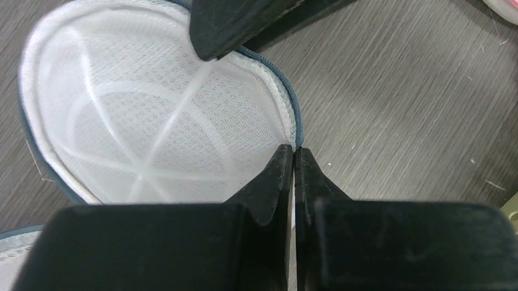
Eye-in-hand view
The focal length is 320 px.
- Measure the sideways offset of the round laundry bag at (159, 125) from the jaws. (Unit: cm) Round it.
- 6cm left
